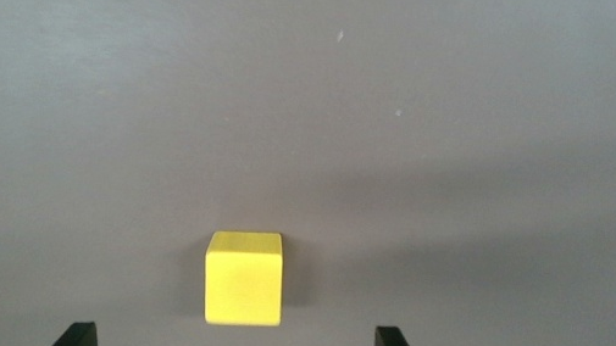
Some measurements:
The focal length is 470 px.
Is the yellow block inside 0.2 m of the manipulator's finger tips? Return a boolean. True
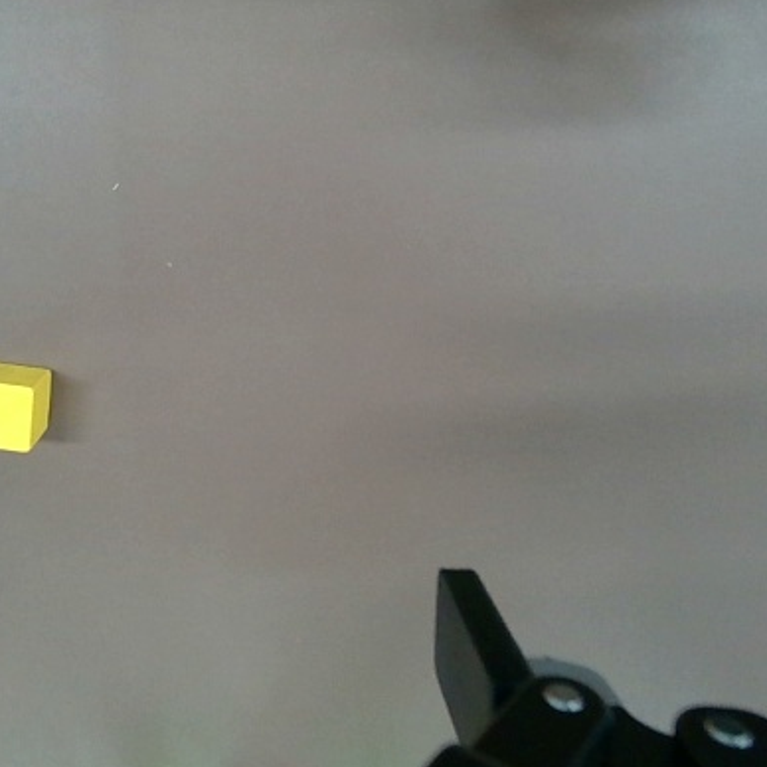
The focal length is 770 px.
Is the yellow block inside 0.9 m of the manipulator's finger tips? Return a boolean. True
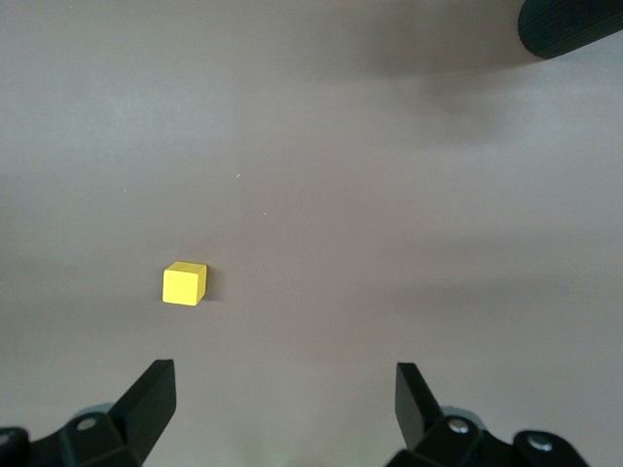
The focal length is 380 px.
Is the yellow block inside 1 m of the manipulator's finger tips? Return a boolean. True
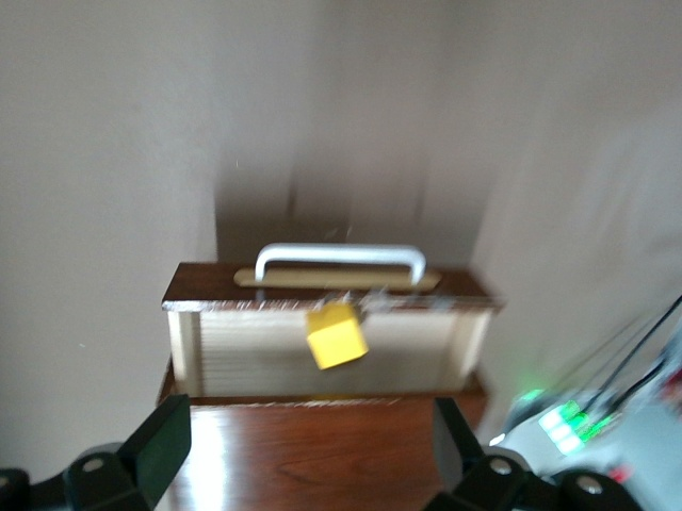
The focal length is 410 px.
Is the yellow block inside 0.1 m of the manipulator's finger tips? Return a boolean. False
